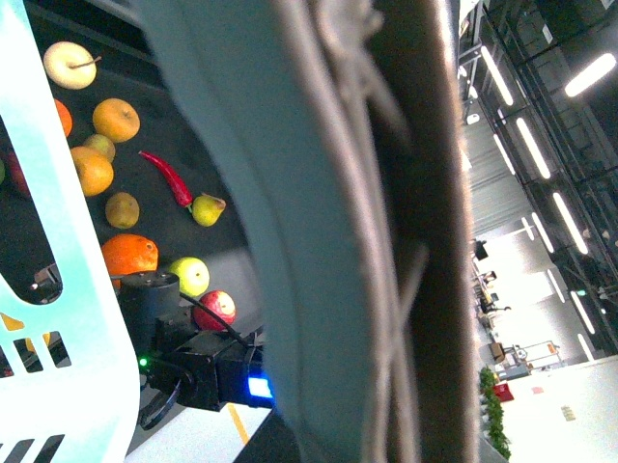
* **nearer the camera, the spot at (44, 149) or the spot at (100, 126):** the spot at (44, 149)
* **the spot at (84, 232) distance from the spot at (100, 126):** 62.3 cm
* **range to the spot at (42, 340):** 19.2 cm
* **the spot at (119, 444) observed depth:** 18.2 cm
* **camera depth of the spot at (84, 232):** 18.1 cm
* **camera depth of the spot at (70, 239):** 17.7 cm
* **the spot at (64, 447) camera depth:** 18.5 cm
